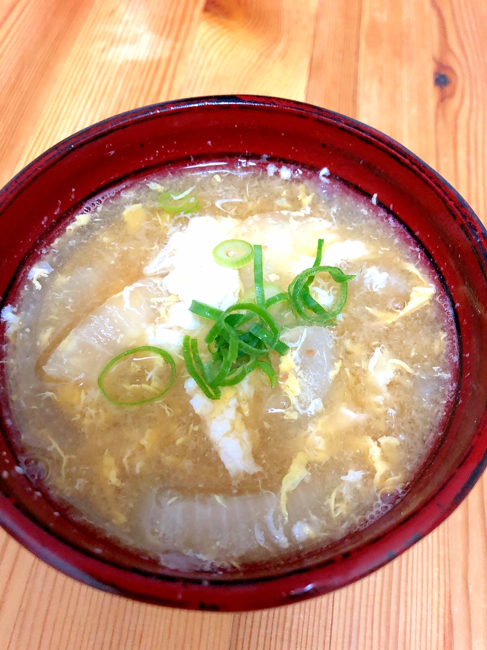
Operator: Check the length of the sliced green onion at pixel (126, 354). Report lengths in millimeters. Leave out the unit.
Robot: 18
Operator: Before I do anything, I need to know how wide the sliced green onion at pixel (126, 354) is. Report lengths in millimeters. Leave out the unit.
Robot: 13
Operator: Looking at this photo, what's the depth of the sliced green onion at pixel (126, 354)? Report lengths in millimeters. Leave out the unit.
Robot: 123
